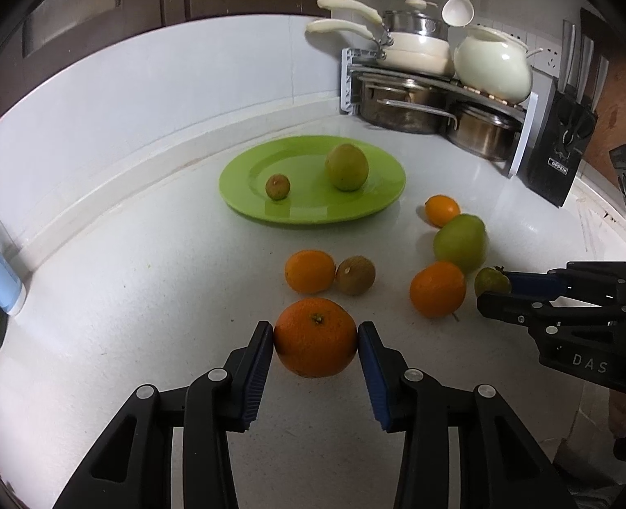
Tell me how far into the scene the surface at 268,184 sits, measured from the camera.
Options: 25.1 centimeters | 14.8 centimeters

25.1 centimeters

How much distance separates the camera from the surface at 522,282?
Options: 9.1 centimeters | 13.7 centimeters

13.7 centimeters

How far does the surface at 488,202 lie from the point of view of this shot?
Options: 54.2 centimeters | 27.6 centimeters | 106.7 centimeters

27.6 centimeters

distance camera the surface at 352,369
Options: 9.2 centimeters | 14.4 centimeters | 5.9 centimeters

14.4 centimeters

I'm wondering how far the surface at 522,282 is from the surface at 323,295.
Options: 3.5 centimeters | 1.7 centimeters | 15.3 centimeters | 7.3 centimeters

15.3 centimeters

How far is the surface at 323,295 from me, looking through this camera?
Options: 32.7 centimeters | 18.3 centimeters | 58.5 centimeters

18.3 centimeters

